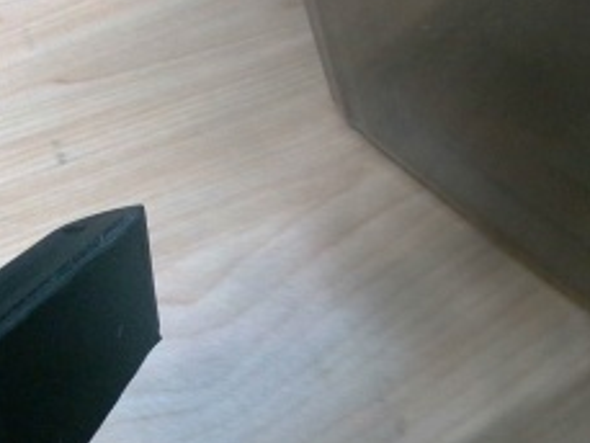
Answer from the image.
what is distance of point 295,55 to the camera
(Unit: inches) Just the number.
8.3
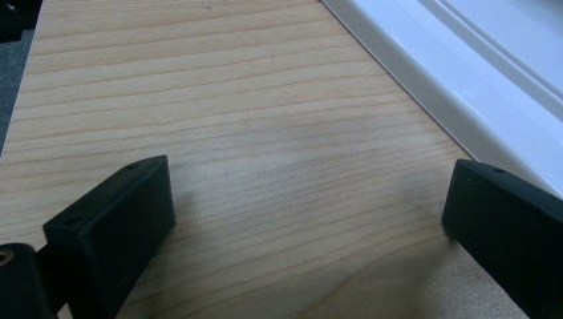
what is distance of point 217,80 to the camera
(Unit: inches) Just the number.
5.0
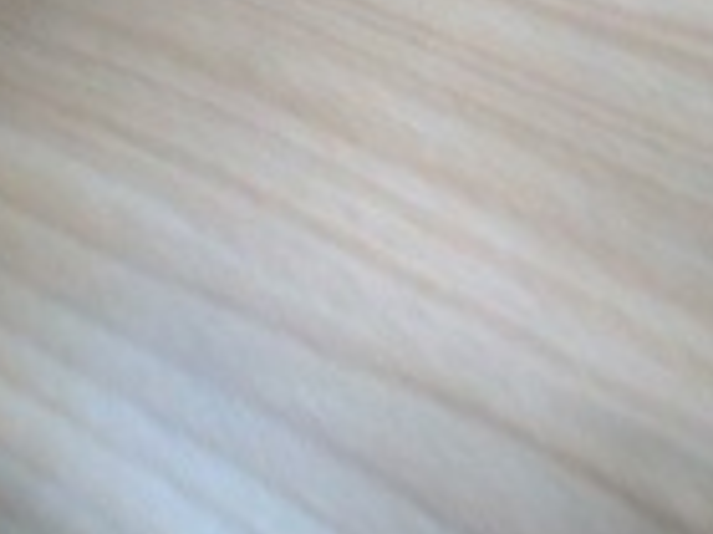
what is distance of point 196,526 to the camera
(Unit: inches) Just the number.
5.0
